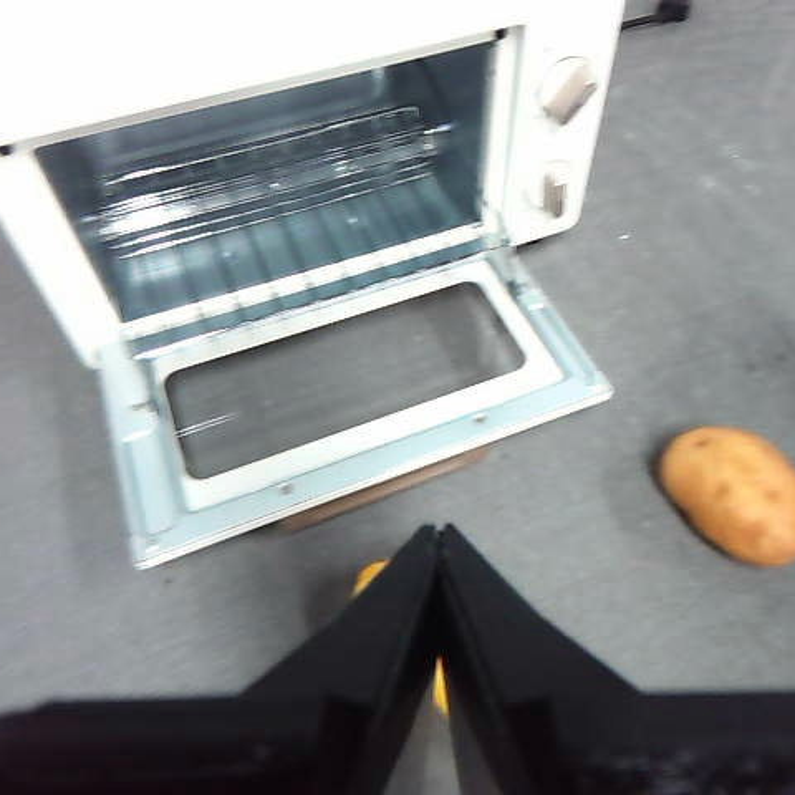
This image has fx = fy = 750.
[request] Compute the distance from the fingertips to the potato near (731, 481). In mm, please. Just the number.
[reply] 342
